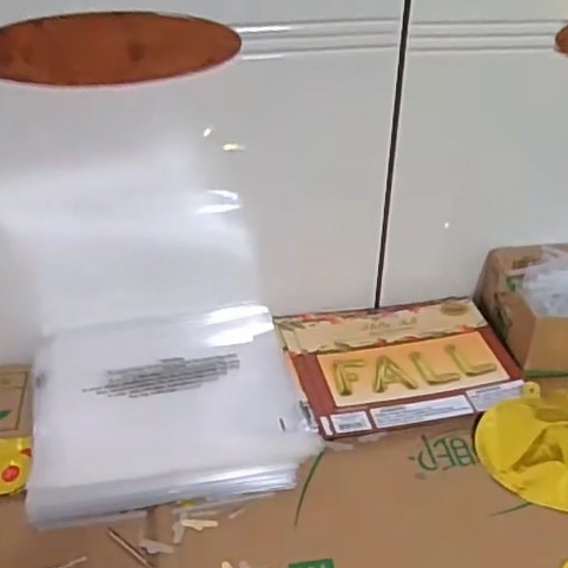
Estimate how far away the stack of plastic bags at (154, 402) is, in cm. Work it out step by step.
Opposite edges: (26, 489), (319, 442)
Actual size ≈ 25.5 cm
Apparent size = sqrt((319 - 26)^2 + (489 - 442)^2) = 297 px
Focal length ≈ 710 px
Distance from the camera = focal length * actual size / apparent size = 710 * 25.5 / 297 = 61.0 cm
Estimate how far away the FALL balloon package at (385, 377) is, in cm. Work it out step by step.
Opposite edges: (296, 380), (510, 355)
Actual size ≈ 20.5 cm
Apparent size = sqrt((510 - 296)^2 + (380 - 355)^2) = 215 px
Distance from the camera = focal length * actual size / apparent size = 710 * 20.5 / 215 = 67.7 cm
